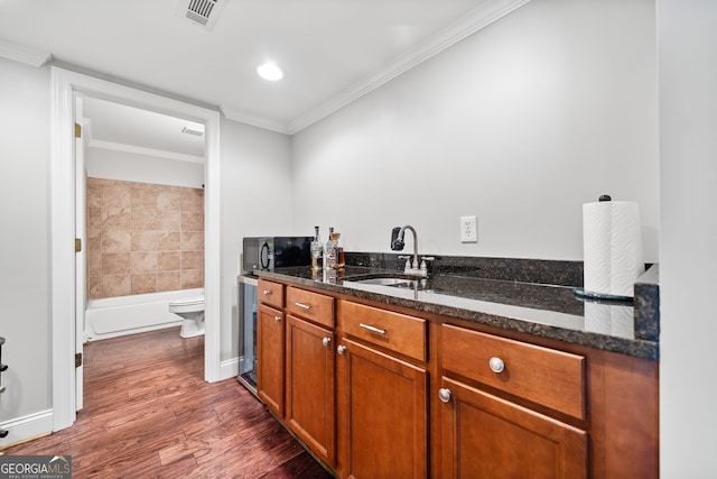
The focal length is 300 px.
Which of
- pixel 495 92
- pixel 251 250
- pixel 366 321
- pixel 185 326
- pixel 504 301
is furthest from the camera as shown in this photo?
pixel 185 326

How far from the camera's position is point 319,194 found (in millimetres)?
2555

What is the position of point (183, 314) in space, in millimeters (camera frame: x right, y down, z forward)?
(-1878, 804, 3250)

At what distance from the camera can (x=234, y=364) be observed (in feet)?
8.19

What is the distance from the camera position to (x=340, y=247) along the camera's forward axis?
2.16m

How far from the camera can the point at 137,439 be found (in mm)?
1679

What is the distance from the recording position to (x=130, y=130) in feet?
10.8

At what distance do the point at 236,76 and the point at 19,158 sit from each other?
4.29ft

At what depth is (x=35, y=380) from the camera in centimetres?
174

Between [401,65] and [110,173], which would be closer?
[401,65]

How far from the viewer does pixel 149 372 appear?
2520 millimetres

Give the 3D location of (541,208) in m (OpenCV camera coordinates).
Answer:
(0.79, -0.13, 1.30)

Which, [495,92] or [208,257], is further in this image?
[208,257]

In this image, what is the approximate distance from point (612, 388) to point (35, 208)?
2669mm

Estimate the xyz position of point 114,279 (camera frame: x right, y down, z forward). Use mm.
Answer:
(-3013, 499, 3752)

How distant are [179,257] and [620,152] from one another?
4.71 metres

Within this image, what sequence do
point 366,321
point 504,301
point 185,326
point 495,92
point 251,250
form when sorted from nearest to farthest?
point 504,301 → point 366,321 → point 495,92 → point 251,250 → point 185,326

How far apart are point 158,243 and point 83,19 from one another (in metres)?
3.12

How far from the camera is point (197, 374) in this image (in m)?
2.50

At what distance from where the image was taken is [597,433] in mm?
622

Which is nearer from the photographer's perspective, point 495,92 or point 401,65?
point 495,92

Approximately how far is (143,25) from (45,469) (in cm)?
225

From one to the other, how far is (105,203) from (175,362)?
2317 mm
